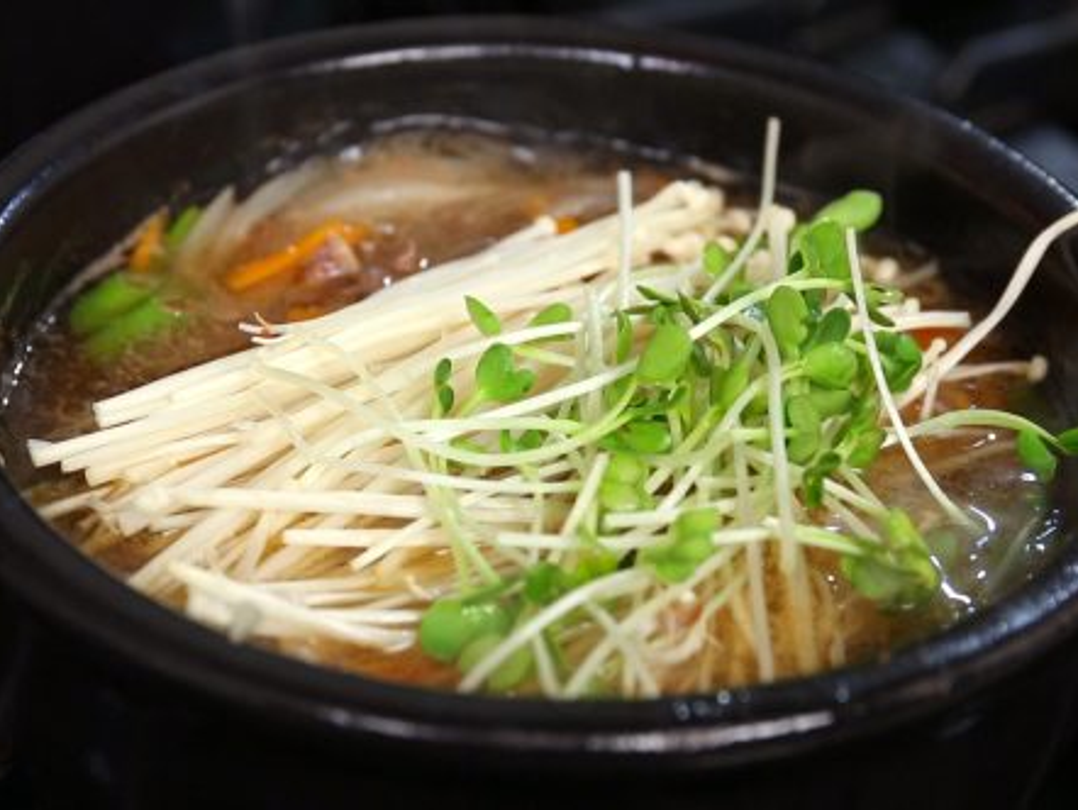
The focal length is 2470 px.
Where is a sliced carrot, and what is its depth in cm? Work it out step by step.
Position in the image: (293, 254)
Endpoints: (228, 284), (362, 225)
Apparent size = √((362 − 228)² + (284 − 225)²) = 146 px
Actual size ≈ 2.5 cm
Depth = focal length × actual size / apparent size = 2470 × 2.5 / 146 = 42.3 cm
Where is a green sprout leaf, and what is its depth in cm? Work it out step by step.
Position in the image: (893, 567)
Endpoints: (881, 606), (908, 516)
Apparent size = √((908 − 881)² + (606 − 516)²) = 94 px
Actual size ≈ 1.3 cm
Depth = focal length × actual size / apparent size = 2470 × 1.3 / 94 = 34.2 cm
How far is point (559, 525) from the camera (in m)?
0.348
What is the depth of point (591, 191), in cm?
44.4
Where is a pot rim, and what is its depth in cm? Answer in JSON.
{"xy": [520, 720], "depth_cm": 29.5}
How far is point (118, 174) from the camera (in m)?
0.397
